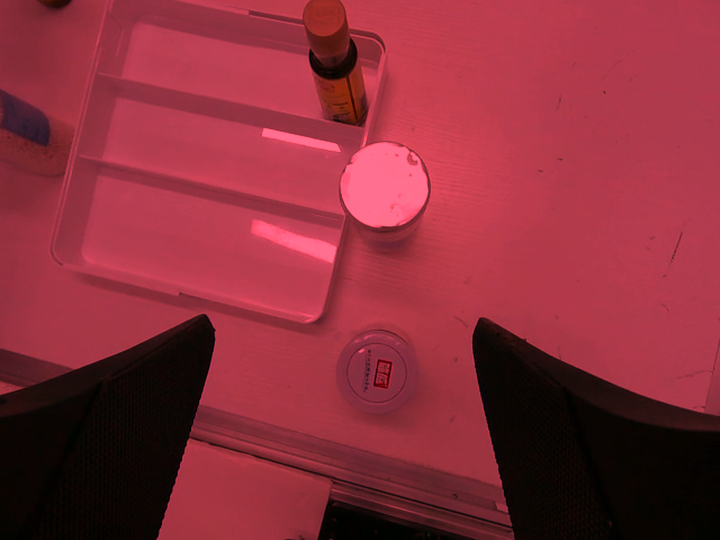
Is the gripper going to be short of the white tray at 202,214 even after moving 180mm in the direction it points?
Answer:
yes
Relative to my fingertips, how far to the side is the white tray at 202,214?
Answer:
152mm to the left
